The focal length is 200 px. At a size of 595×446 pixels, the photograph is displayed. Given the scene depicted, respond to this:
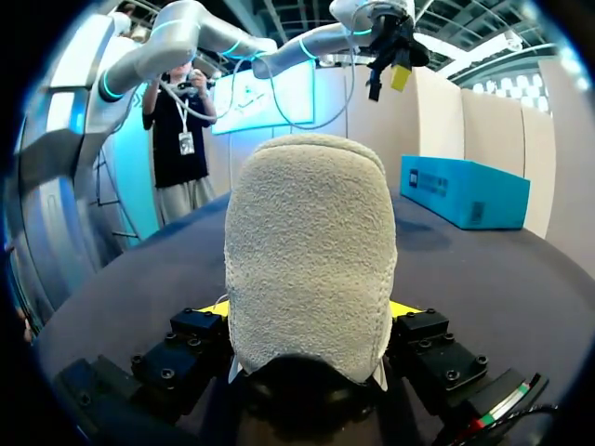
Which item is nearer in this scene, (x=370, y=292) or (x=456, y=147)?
(x=370, y=292)

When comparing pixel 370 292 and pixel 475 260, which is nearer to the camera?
pixel 370 292

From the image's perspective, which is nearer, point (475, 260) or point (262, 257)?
point (262, 257)

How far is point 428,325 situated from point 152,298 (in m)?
0.231

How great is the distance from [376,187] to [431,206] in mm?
473

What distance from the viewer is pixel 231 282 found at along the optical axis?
65 millimetres

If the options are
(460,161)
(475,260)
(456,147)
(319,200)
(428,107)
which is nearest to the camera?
(319,200)

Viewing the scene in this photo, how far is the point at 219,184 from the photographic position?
6.263 feet

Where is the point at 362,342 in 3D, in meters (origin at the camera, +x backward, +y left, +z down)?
(-0.059, -0.018, 0.040)

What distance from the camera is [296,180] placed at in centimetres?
6.1

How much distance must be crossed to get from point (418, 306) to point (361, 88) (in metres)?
1.957

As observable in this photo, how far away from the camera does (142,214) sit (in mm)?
1690

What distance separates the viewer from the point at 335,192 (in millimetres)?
60

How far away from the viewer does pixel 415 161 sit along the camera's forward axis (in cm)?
50.8

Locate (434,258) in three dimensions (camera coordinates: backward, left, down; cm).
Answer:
(-22.3, -16.6, 4.0)

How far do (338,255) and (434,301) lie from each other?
6.02 inches

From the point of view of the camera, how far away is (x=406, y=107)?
1.309 metres

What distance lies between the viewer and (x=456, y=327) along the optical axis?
11.4 cm

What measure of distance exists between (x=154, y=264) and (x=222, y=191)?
1927mm

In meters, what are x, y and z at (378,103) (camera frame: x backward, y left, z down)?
(-1.441, -0.622, -1.140)

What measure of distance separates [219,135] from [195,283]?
6.457ft

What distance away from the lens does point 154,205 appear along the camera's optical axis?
1.875 metres

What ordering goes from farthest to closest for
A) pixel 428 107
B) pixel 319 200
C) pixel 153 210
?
pixel 153 210
pixel 428 107
pixel 319 200
